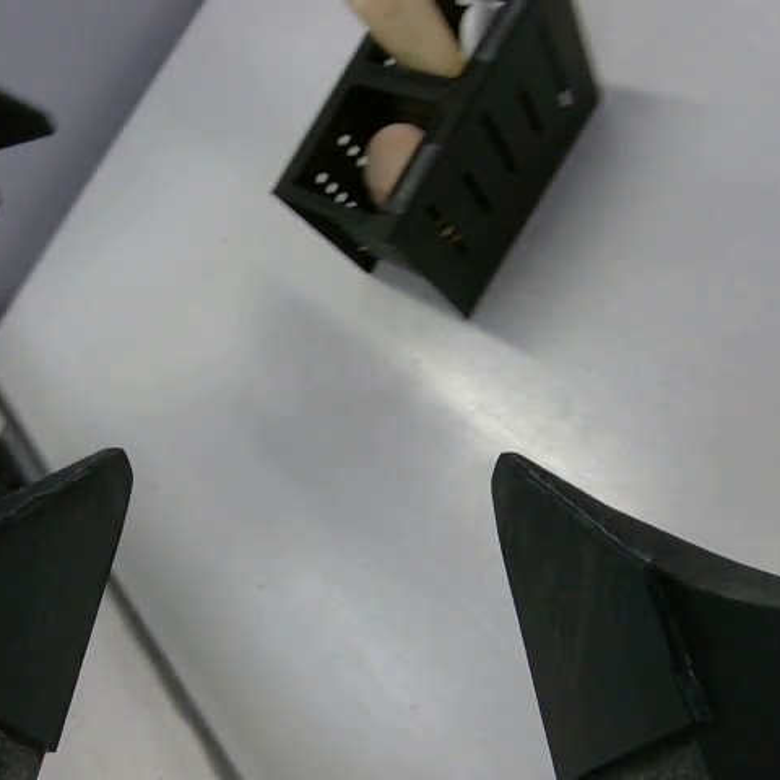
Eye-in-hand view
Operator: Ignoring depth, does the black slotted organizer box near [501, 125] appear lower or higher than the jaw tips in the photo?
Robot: higher
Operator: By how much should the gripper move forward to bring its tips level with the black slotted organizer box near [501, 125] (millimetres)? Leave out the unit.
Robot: 287
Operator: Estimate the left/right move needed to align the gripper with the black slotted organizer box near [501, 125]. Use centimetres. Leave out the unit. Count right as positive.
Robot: 10.6
